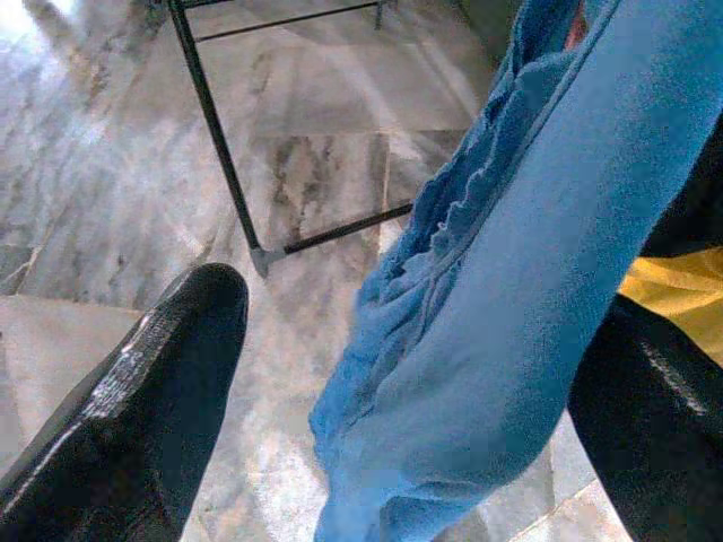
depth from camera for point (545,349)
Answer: approx. 7.0 cm
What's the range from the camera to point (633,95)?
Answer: approx. 6.5 cm
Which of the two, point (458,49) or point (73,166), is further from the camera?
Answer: point (458,49)
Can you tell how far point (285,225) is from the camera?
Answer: approx. 78.8 cm
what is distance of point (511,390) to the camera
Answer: approx. 7.0 cm
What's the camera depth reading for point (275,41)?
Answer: approx. 99.5 cm
